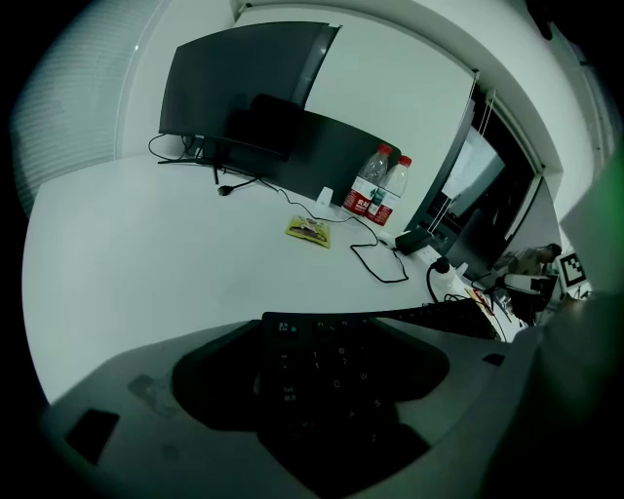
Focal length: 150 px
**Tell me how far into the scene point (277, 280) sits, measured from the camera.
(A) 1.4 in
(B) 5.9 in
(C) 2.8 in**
B

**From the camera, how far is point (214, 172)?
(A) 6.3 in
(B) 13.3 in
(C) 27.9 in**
B

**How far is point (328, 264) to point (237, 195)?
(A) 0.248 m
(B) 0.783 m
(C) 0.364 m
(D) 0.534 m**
A

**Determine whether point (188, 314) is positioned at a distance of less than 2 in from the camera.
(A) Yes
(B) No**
B

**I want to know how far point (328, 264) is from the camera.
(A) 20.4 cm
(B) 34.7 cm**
A

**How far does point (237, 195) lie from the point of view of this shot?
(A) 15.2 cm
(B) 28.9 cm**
B

